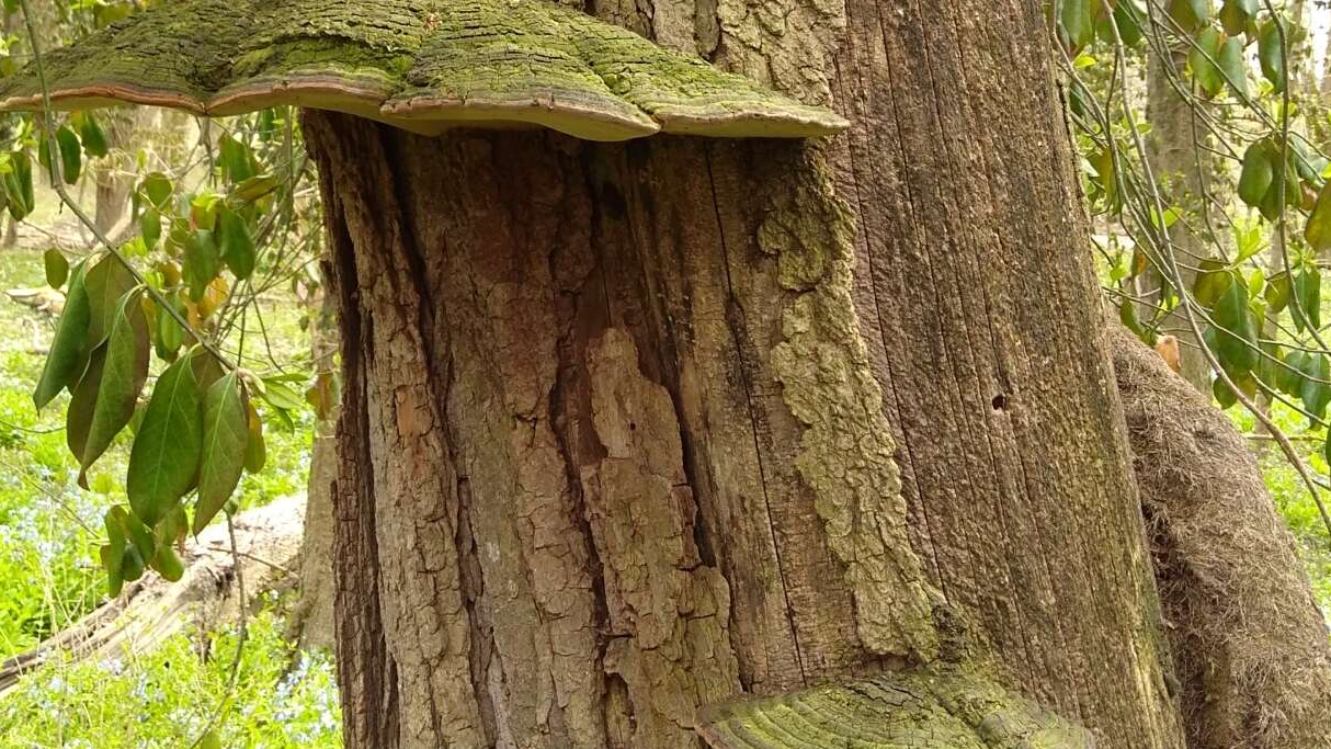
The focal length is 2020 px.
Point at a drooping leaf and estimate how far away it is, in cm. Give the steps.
Position in the image: (116, 377)
Endpoints: (82, 469), (141, 292)
Apparent size = √((141 - 82)² + (469 - 292)²) = 187 px
Actual size ≈ 10.3 cm
Distance from the camera = focal length × actual size / apparent size = 2020 × 10.3 / 187 = 111.3 cm
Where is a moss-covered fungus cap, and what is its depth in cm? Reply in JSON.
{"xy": [408, 65], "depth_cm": 75.3}
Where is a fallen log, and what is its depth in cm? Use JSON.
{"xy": [186, 600], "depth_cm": 323.9}
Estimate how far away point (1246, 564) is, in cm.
101.7
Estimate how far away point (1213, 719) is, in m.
0.984
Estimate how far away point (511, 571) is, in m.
0.863
